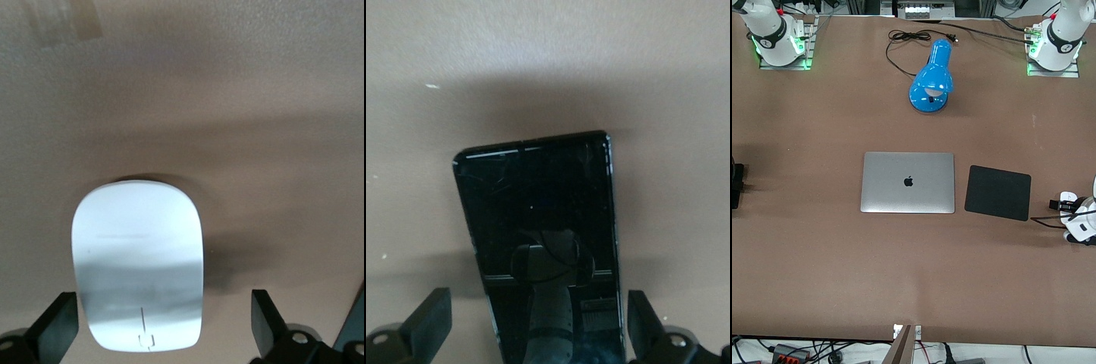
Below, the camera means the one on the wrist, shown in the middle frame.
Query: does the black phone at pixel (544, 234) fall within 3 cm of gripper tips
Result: no
